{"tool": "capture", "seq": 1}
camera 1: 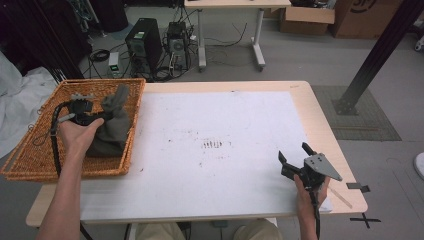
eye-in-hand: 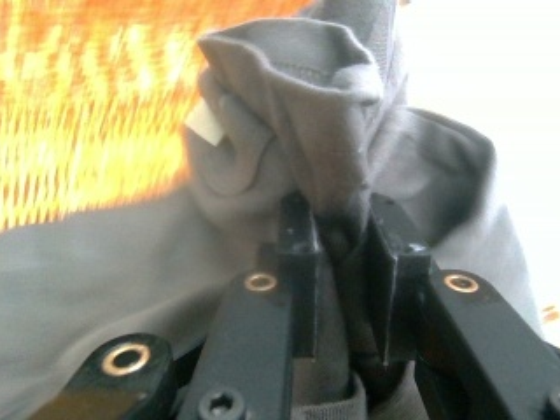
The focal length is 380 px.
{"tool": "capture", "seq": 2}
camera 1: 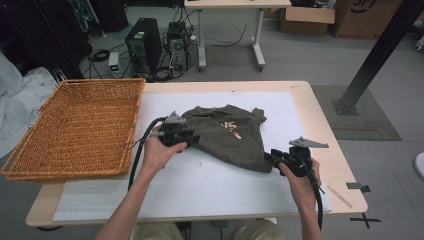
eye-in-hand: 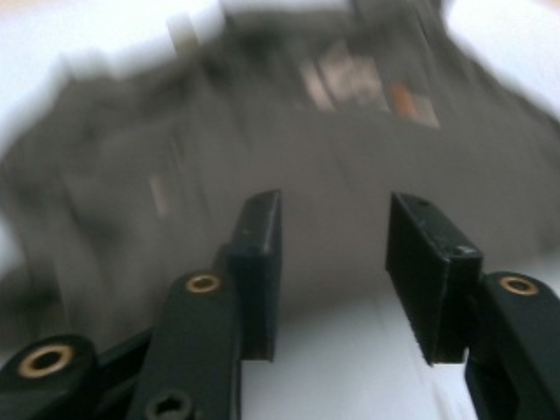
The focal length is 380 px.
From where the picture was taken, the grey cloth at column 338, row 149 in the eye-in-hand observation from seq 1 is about 86 mm away.
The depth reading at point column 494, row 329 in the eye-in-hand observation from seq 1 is 59 mm.
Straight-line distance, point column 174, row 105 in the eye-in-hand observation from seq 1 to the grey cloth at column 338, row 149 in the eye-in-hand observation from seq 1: 199 mm.
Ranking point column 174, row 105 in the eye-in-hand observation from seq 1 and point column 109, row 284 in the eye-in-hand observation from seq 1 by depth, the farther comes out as point column 174, row 105 in the eye-in-hand observation from seq 1.
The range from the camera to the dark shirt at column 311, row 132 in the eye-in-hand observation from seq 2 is 218 mm.
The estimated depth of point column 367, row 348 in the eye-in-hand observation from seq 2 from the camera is 154 mm.
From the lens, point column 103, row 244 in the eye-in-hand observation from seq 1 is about 220 mm away.
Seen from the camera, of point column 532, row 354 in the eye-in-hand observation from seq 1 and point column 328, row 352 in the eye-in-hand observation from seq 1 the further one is point column 328, row 352 in the eye-in-hand observation from seq 1.
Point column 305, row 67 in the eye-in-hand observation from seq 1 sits 100 mm from the camera.
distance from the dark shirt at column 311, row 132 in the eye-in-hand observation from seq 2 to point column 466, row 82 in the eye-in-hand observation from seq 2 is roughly 128 mm
